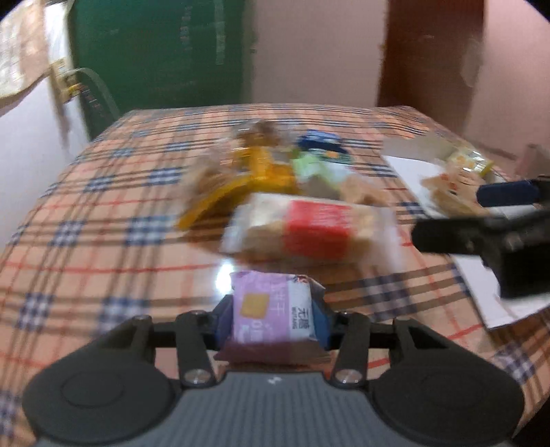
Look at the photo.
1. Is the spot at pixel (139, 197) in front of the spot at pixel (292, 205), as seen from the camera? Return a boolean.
False
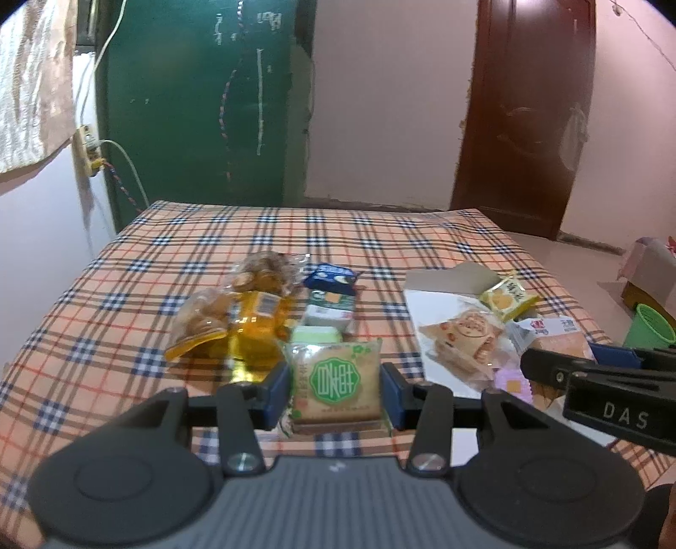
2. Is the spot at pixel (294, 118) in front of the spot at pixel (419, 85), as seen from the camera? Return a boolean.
True
